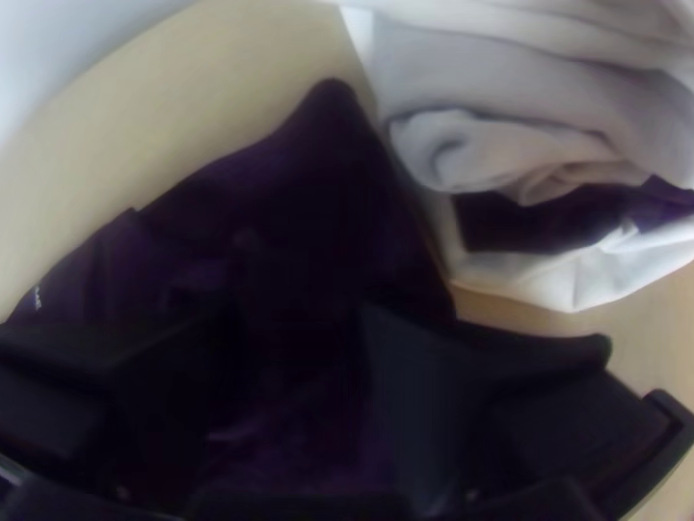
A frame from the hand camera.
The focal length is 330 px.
Quick sanity check: the spot at (547, 281) more than 0.2 m out from the camera? (Y/N) -> N
Is it more than 0.1 m from the camera to the spot at (40, 145)? (Y/N) -> Y
Is the distance from the camera to the spot at (421, 38) smaller than the distance from the camera to the spot at (420, 248)? (Y/N) -> Y
how far behind the spot at (294, 455), depth-wise, is the spot at (300, 37), in m? -> approximately 0.047 m
Roughly how far is the spot at (40, 145) from the spot at (300, 37) in the actual scene, in m? -> approximately 0.247 m
Distance, the spot at (420, 248) to the spot at (234, 134), in m? -> approximately 0.111 m
Estimate how far from the lens the spot at (234, 134) is. I need it in m. -> approximately 0.156 m
